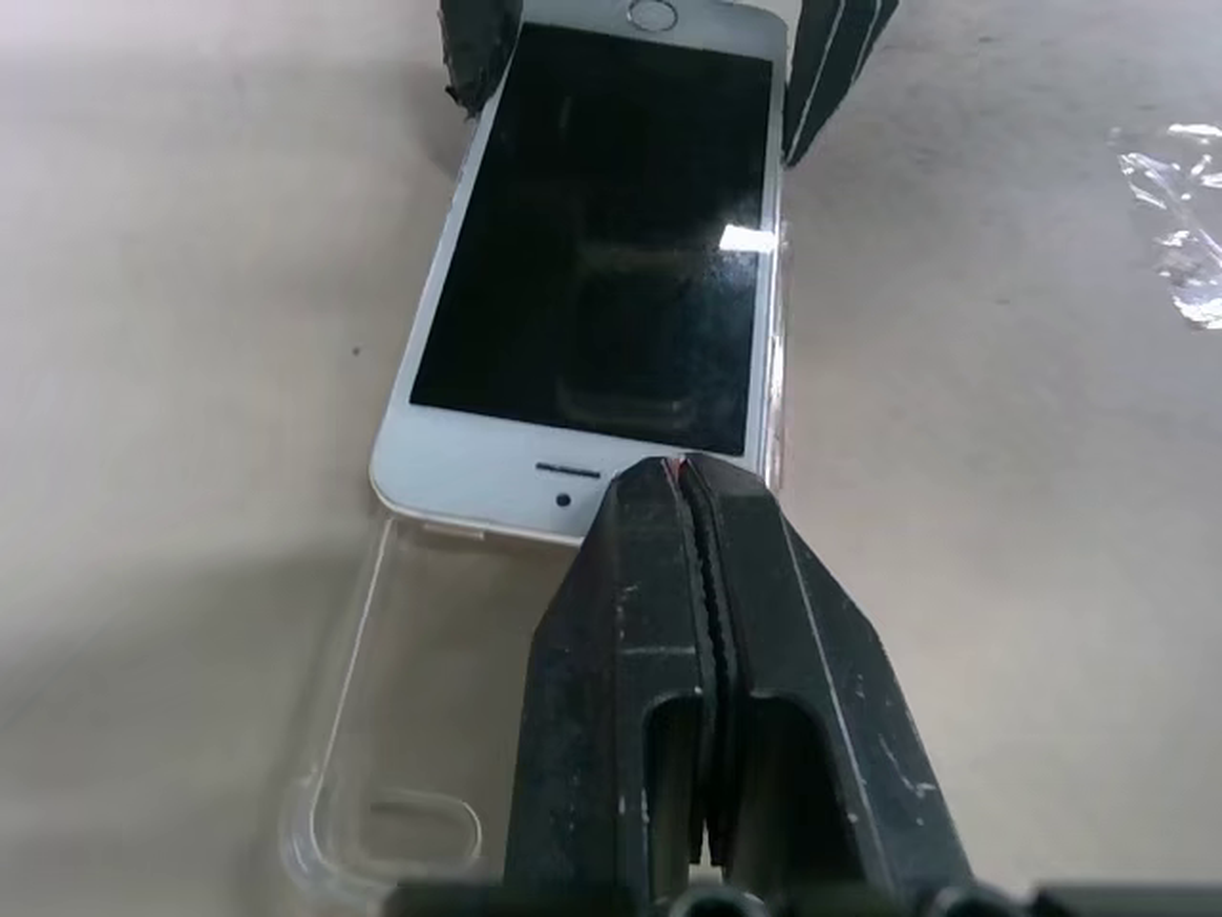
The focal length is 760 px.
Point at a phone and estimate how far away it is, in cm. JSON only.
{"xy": [592, 333], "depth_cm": 11.5}
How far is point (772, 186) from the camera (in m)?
0.128
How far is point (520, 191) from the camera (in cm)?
12.6
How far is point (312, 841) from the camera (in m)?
0.091
